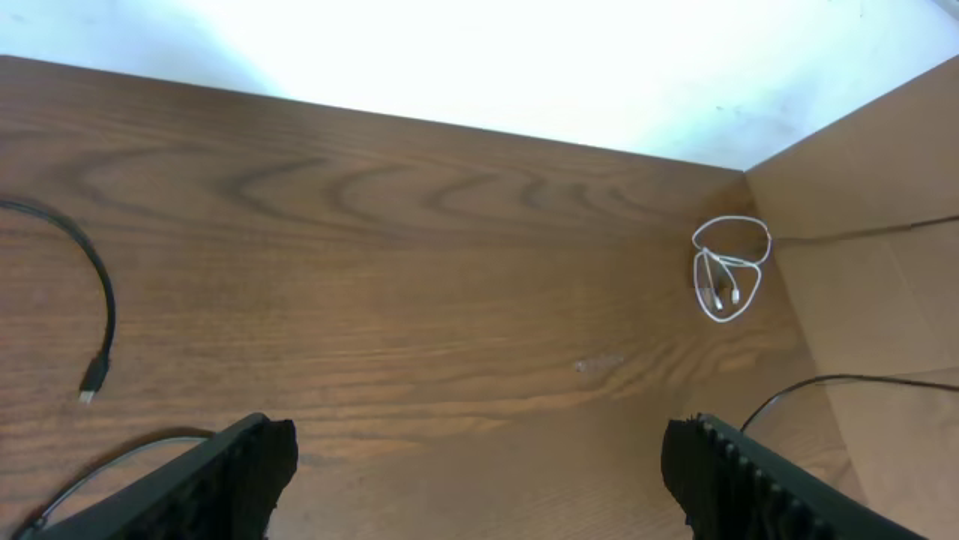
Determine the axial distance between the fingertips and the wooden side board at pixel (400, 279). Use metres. 0.362 metres.
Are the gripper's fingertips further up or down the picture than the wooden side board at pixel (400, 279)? Down.
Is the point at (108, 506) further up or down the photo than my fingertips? Down.
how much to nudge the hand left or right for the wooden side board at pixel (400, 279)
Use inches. Left by 3.2 inches.
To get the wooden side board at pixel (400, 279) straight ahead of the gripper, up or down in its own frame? Down.
